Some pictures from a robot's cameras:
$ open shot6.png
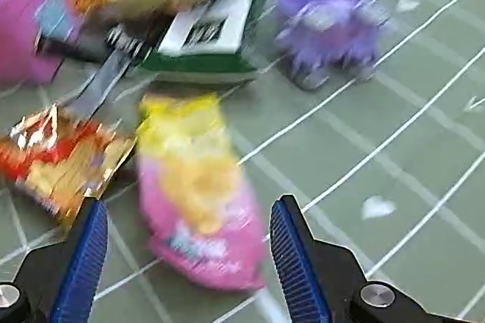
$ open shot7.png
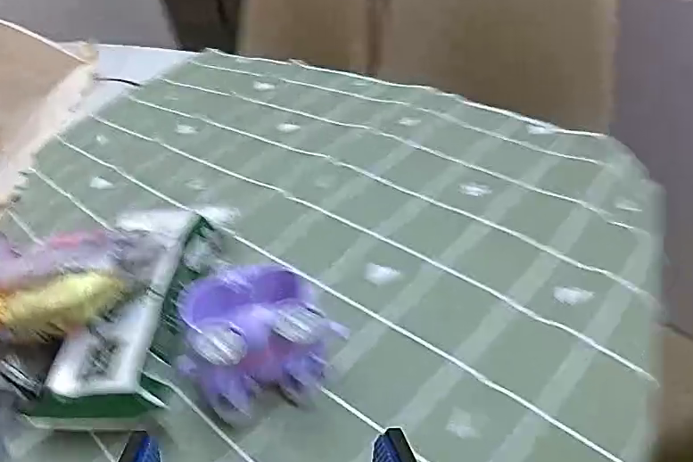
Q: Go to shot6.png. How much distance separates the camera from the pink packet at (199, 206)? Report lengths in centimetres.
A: 21.8 cm
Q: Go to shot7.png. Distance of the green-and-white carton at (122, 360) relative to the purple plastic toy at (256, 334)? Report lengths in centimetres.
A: 7.6 cm
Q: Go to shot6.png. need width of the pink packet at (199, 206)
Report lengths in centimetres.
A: 5.6 cm
